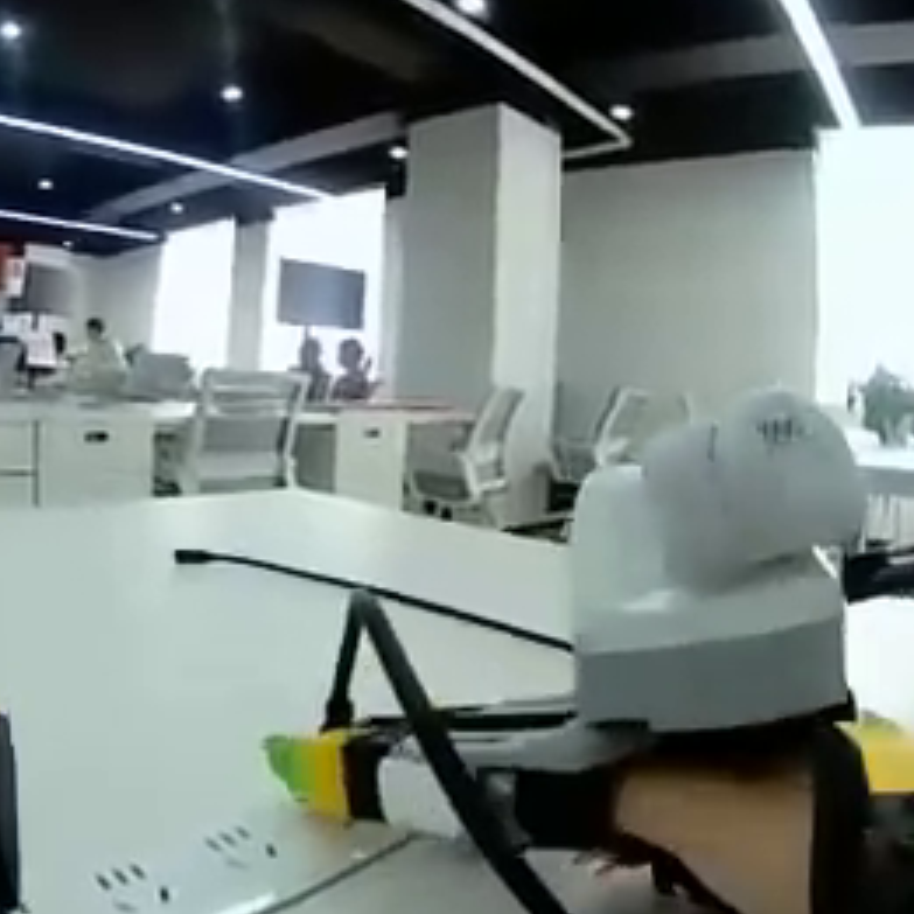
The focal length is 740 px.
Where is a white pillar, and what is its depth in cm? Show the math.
Pixel: (478, 232)
Edges: (400, 309), (554, 315)
Span in the image = √((554 − 400)² + (315 − 309)²) = 154 px
Real span ≈ 98.8 cm
Distance from the camera = focal length × real span / span in the image = 740 × 98.8 / 154 = 474.8 cm
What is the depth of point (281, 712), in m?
0.329
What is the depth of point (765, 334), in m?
4.701
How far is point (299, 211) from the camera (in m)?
6.576
